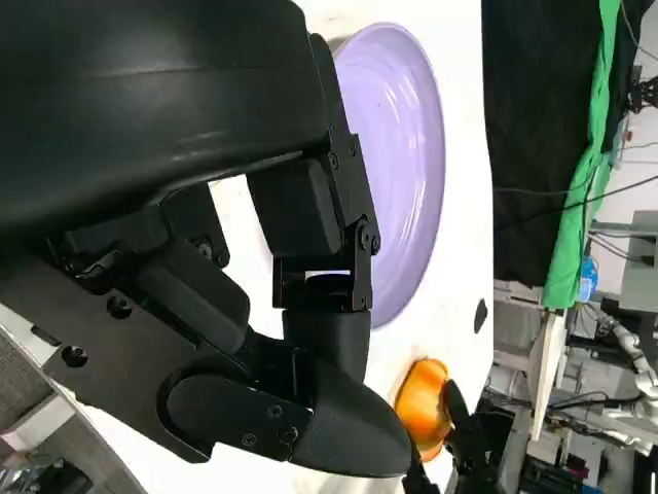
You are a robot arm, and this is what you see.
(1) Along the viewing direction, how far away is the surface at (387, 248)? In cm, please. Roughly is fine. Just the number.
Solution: 33
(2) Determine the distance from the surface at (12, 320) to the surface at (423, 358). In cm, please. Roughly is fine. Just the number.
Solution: 42
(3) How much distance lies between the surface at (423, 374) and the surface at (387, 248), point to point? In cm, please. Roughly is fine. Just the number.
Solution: 19
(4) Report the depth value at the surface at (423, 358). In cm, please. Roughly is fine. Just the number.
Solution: 48
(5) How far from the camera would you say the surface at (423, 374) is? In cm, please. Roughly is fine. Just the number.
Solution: 44
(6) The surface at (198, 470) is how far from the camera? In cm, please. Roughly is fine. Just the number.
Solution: 21
